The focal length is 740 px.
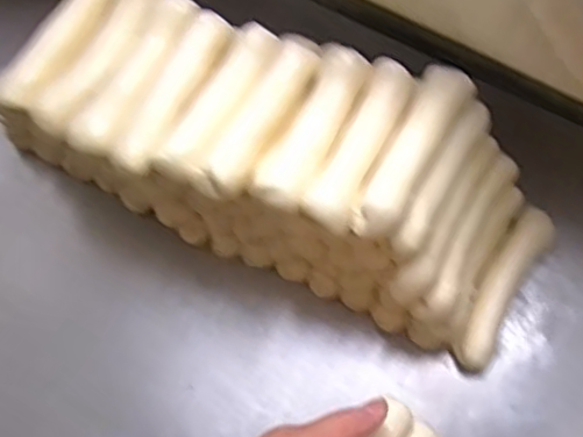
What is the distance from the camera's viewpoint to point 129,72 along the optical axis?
20.27 inches

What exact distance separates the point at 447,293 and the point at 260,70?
196 mm

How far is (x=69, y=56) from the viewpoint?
0.523 metres

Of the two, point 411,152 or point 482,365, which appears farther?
point 482,365

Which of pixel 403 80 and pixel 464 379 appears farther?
pixel 464 379

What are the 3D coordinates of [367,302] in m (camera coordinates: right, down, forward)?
(0.057, 0.063, 0.548)

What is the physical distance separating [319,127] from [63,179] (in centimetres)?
26.4

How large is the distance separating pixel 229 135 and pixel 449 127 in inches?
5.66

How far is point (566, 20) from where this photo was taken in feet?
1.779

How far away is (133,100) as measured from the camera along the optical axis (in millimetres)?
505

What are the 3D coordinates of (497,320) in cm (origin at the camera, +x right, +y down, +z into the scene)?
(15.5, 7.6, 54.2)

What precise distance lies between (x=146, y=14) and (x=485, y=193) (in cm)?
27.0

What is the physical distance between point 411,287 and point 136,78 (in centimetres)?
23.3

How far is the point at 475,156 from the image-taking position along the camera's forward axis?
0.508 m

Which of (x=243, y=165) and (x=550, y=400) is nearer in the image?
(x=243, y=165)

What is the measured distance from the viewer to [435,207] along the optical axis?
0.484 metres

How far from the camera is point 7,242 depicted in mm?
628

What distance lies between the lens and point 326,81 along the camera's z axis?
0.493m

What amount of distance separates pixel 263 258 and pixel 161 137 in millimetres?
145

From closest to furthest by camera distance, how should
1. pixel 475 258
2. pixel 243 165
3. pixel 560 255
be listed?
pixel 243 165 → pixel 475 258 → pixel 560 255

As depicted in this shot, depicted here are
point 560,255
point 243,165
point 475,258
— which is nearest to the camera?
point 243,165

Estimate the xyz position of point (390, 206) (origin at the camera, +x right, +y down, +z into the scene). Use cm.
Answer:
(6.1, -0.7, 44.8)

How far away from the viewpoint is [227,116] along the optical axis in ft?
1.606
